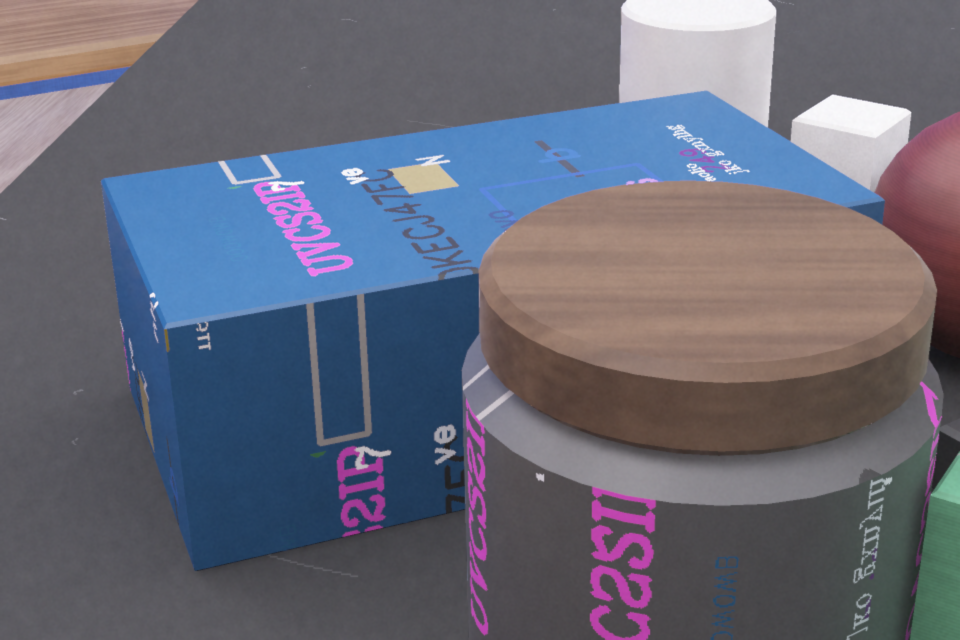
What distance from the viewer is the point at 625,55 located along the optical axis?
462mm

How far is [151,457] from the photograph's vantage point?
14.49 inches

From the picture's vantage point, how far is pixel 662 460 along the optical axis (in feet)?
0.708

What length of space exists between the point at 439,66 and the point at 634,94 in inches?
7.61

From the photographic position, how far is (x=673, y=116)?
402 mm

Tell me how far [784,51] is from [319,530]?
392 mm

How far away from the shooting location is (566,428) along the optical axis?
0.731 feet

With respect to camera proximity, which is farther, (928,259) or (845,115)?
(845,115)

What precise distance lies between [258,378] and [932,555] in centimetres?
14.1

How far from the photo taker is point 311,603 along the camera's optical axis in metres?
0.316

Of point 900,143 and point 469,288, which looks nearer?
point 469,288

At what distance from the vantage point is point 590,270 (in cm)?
23.5

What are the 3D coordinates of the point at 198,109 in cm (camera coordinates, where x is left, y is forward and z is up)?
(11.0, 59.6, 8.3)

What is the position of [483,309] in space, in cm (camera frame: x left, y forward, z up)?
(-0.1, 23.4, 0.2)

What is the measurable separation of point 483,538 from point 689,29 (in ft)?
0.784

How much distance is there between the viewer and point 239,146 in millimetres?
558

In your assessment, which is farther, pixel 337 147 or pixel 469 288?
pixel 337 147
